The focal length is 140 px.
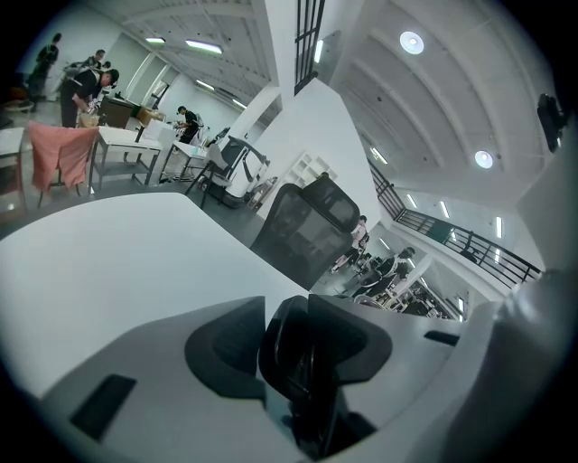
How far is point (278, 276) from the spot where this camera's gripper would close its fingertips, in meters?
0.35

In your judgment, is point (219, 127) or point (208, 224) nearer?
point (208, 224)

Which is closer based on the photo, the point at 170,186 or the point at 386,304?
the point at 170,186

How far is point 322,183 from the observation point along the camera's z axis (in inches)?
25.49

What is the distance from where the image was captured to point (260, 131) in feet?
16.62

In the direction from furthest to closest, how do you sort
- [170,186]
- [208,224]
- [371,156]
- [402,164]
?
[371,156], [402,164], [170,186], [208,224]

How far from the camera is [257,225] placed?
2.64 m

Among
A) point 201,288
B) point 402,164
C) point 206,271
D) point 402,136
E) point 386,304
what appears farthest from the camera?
point 402,164

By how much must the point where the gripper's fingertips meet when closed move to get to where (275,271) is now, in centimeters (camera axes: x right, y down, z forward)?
(-4.9, 9.6, 33.8)

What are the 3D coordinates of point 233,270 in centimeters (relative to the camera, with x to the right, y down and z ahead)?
(-14.1, 11.4, 33.7)

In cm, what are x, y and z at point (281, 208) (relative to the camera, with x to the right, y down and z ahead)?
(-2.9, -9.6, 68.1)

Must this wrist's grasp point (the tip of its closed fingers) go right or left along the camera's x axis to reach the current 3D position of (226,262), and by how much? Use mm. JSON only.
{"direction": "left", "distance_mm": 171}

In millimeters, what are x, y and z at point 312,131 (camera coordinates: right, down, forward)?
(642, -2390, 2978)

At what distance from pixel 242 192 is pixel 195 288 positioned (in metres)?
2.28

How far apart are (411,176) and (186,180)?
9.21 meters

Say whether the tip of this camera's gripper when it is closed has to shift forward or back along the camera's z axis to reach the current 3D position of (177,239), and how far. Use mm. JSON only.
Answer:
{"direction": "forward", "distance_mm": 178}

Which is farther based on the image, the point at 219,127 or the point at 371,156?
the point at 371,156

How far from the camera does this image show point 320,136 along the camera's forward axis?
3.00 m

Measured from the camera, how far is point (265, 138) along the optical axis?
121.96 inches

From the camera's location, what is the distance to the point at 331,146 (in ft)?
10.02

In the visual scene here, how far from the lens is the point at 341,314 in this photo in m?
0.08

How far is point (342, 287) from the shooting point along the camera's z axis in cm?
310.8

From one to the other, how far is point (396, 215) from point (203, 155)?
7.19 meters

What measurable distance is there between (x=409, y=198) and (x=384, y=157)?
275.3 cm

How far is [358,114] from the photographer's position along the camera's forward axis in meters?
5.14

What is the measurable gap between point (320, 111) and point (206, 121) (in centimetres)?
538.9

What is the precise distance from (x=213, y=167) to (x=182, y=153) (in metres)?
0.71
